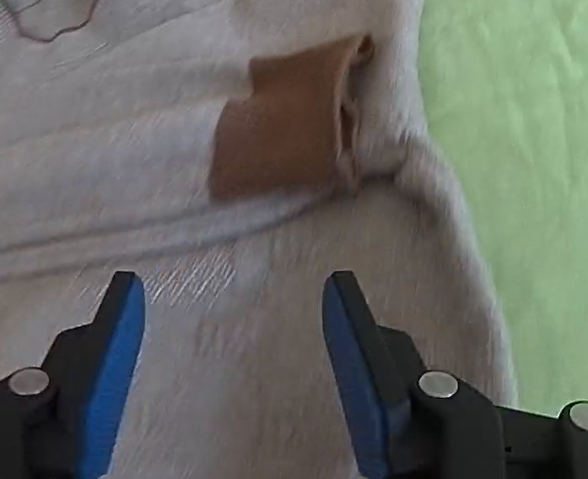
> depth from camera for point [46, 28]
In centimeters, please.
31.3 centimeters.
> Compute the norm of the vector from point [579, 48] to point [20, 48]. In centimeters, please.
35.3 centimeters.
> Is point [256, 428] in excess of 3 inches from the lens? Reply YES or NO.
YES.
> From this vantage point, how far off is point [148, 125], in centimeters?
21.4 centimeters.
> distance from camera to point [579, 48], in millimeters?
178 millimeters.
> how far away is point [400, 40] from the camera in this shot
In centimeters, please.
19.3 centimeters.
